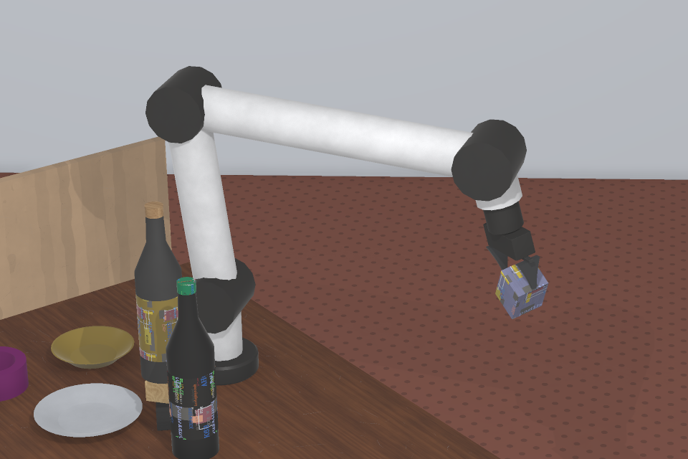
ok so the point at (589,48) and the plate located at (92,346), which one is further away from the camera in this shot The point at (589,48).
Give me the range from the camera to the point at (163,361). Approximately 10.1 ft.
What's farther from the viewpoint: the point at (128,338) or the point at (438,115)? The point at (438,115).
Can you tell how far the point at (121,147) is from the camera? Approximately 12.0 ft.
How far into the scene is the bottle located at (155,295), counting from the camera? Approximately 10.0 ft.
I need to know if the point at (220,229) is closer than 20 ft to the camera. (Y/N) Y.
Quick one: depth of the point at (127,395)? Approximately 10.5 ft.
